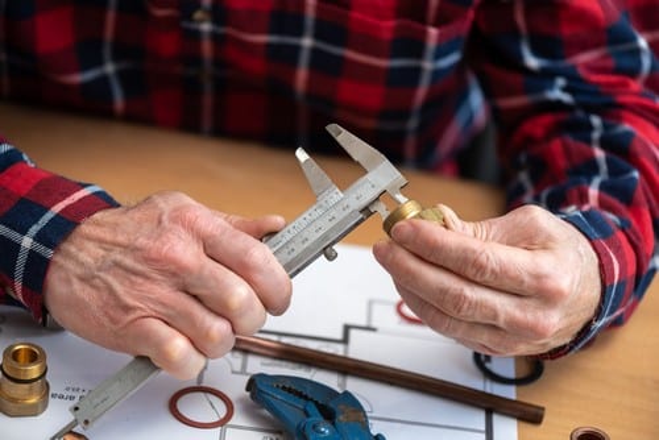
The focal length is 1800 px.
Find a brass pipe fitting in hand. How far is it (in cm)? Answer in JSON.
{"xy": [411, 214], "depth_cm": 91.5}
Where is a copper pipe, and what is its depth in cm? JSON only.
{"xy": [393, 378], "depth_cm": 97.7}
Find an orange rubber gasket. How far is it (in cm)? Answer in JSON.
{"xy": [200, 423], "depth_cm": 93.1}
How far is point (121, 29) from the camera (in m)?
1.144
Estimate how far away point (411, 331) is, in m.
1.022
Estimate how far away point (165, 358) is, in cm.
89.7
